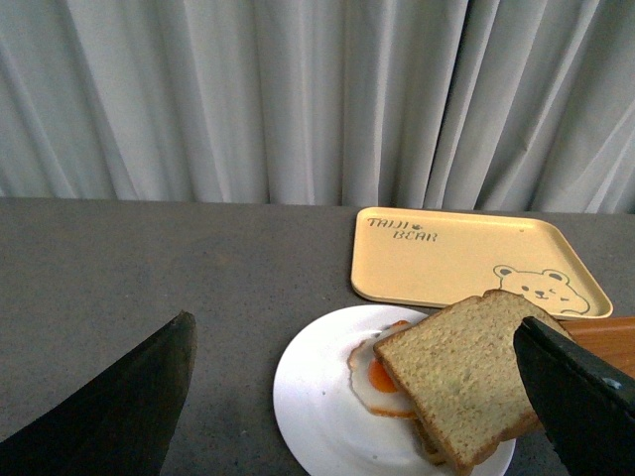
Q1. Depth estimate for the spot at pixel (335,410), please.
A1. Close to 34.9 cm.

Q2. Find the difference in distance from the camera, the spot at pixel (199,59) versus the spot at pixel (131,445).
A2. Roughly 48.5 cm.

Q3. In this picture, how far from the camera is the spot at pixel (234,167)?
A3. Approximately 68.0 cm.

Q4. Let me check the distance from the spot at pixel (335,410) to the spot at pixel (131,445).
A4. I'd say 30.1 cm.

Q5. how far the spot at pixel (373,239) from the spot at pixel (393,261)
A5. ~5.9 cm

